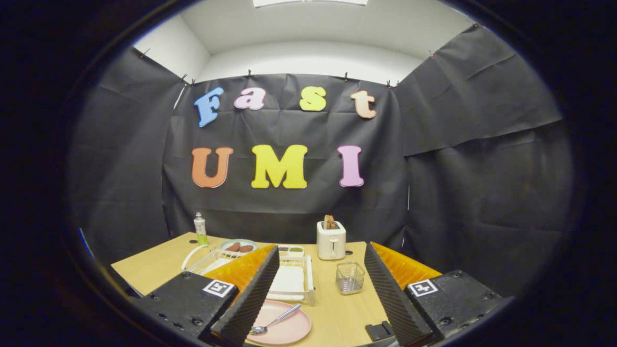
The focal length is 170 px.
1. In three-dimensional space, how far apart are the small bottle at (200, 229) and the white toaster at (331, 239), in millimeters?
approx. 648 mm
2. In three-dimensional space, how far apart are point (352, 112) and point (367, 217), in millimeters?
approx. 861 mm
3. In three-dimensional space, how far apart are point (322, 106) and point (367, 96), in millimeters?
approx. 400 mm
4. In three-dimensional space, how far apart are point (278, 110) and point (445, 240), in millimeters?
approx. 1396 mm
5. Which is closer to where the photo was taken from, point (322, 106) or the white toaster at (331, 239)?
the white toaster at (331, 239)
